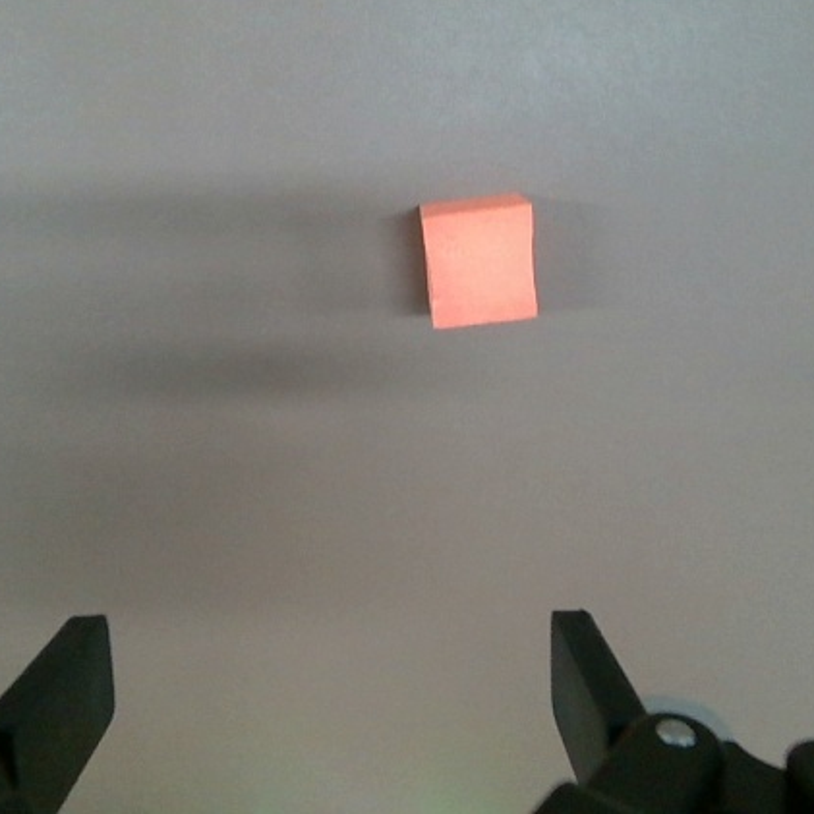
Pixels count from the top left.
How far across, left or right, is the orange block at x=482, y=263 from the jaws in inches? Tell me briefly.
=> Roughly 2.7 inches to the right.
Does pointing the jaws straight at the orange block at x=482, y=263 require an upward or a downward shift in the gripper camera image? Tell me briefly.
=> Up, in the image.
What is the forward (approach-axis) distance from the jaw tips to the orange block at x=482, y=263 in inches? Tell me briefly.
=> About 9.9 inches along the axis.
